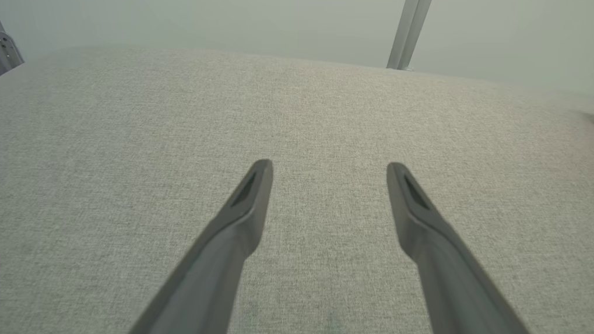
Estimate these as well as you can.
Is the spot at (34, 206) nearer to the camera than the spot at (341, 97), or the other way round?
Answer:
The spot at (34, 206)
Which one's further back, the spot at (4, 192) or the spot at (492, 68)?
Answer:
The spot at (492, 68)
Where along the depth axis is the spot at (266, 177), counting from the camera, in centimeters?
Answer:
9.6 centimetres
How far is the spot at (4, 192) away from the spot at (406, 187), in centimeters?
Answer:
26.7 centimetres
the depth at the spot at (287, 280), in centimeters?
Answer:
17.6 centimetres
